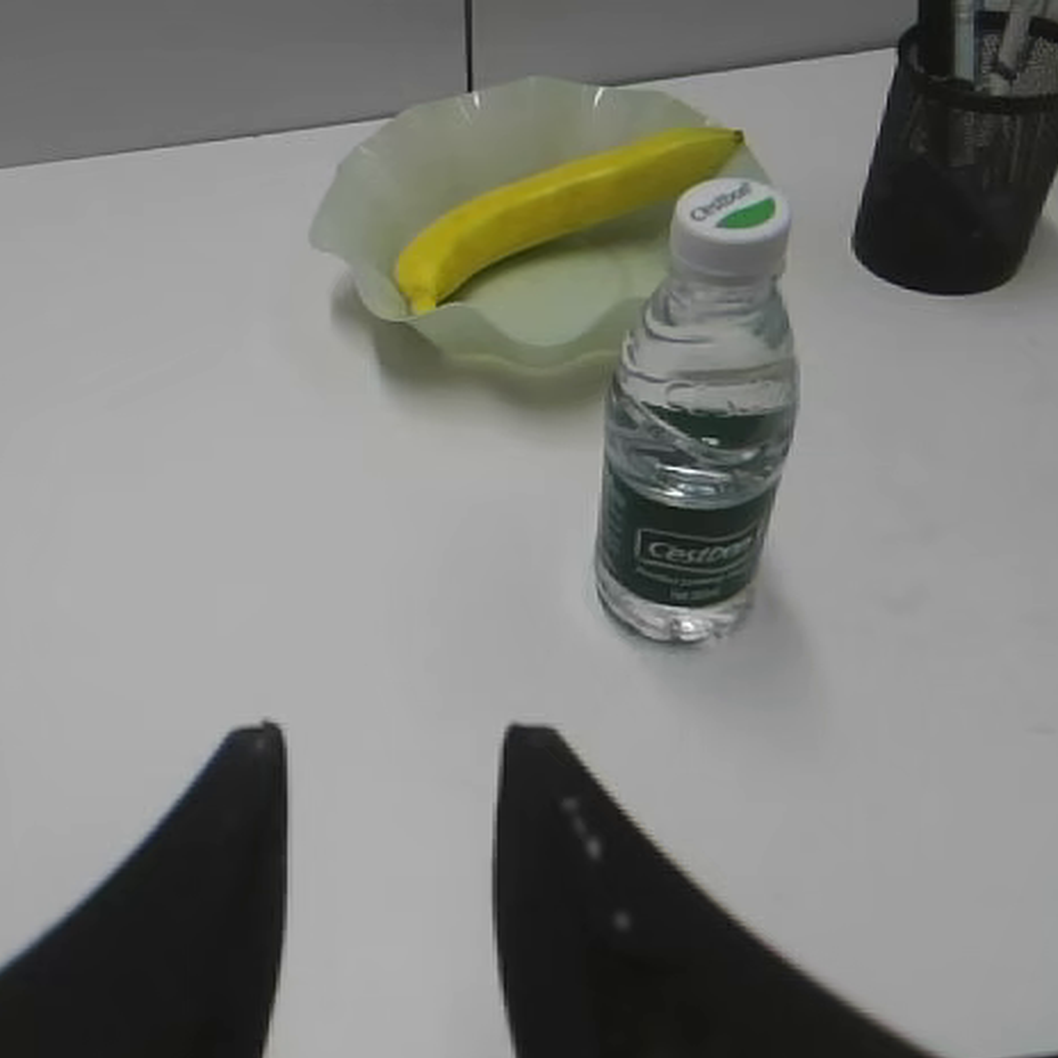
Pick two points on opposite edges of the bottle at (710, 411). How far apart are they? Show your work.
Physical size ≈ 5.4 cm
Opposite edges: (612, 387), (791, 431)
Size in the image = √((791 - 612)² + (431 - 387)²) = 184 px
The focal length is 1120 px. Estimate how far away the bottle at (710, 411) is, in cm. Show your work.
Distance from the camera = focal length × physical size / size in the image = 1120 × 5.4 / 184 = 32.9 cm
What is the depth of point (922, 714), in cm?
38.5
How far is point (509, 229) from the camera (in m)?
0.554
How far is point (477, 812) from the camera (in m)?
0.377
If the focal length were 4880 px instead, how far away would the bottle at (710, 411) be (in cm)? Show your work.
Distance from the camera = focal length × physical size / size in the image = 4880 × 5.4 / 184 = 143.2 cm
